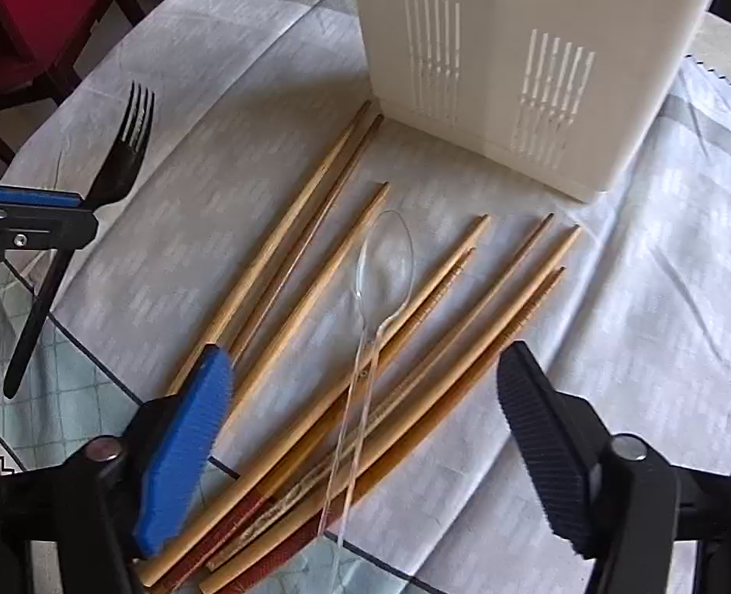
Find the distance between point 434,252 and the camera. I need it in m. Looks like 0.223 meters.
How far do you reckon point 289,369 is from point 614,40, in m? That's roughly 0.186 meters.
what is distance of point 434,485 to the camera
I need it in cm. About 18.8 centimeters from the camera.
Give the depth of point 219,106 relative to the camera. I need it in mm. Roughly 274 millimeters.
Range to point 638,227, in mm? Close to 212 millimeters.
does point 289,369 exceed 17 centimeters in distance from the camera yes
